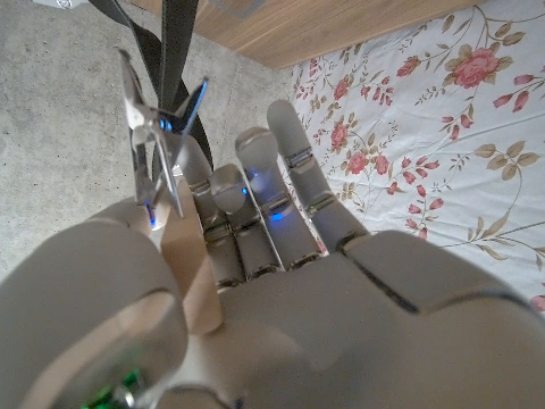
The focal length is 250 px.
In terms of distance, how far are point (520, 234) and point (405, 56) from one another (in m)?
0.378

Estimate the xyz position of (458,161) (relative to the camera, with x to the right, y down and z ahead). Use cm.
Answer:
(30.8, -6.5, 47.9)

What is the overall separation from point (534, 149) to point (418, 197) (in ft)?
0.510

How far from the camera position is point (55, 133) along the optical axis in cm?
65.1

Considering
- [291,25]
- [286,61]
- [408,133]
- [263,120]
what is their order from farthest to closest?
[263,120] → [286,61] → [291,25] → [408,133]

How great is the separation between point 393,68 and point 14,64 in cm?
93.4

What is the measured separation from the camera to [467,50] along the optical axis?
0.492 metres

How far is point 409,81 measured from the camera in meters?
0.572

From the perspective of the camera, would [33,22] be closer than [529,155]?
No

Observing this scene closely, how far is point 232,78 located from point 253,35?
18.5 cm

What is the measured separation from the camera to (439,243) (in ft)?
1.583

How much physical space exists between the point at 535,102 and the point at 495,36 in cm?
12.4

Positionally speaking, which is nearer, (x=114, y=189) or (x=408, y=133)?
(x=408, y=133)

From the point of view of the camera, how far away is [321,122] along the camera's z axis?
78.2 centimetres

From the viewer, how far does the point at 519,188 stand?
412 millimetres

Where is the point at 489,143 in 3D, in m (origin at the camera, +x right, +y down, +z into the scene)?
(0.331, -0.086, 0.448)

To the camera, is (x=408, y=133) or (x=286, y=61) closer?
(x=408, y=133)

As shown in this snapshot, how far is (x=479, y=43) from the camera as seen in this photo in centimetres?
47.7

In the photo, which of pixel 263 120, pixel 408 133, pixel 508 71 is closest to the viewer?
pixel 508 71

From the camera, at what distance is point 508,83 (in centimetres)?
44.1

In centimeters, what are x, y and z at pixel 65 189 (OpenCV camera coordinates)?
(-63.6, -4.4, 69.2)

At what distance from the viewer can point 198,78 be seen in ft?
2.725

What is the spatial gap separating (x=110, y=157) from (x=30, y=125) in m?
0.211
